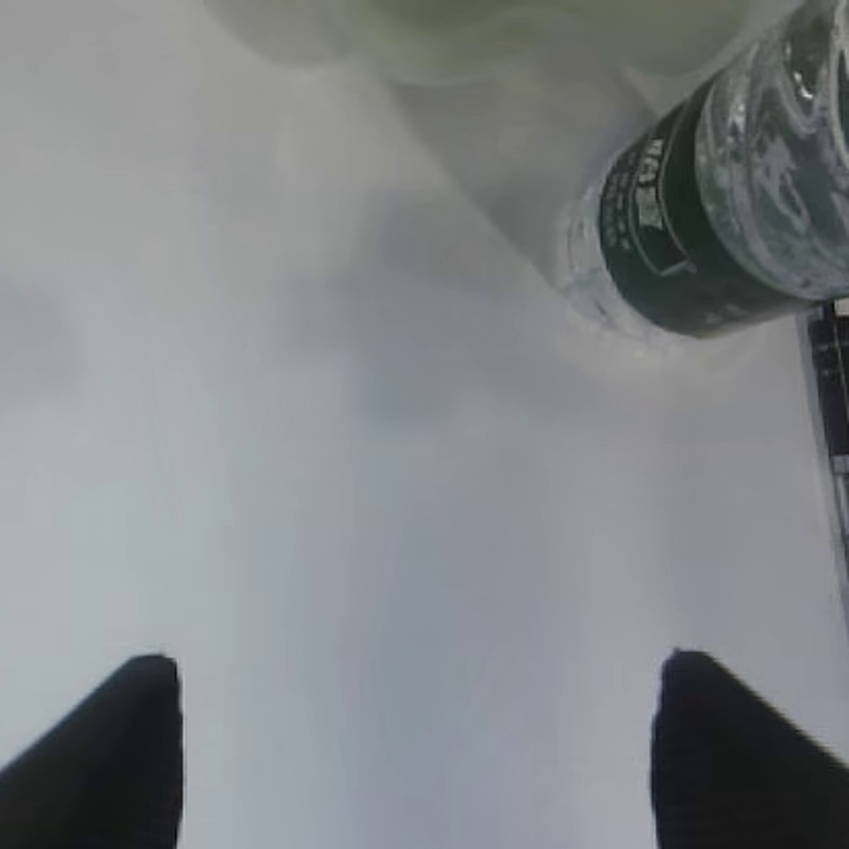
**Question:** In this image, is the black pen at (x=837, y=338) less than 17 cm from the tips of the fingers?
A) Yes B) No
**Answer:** B

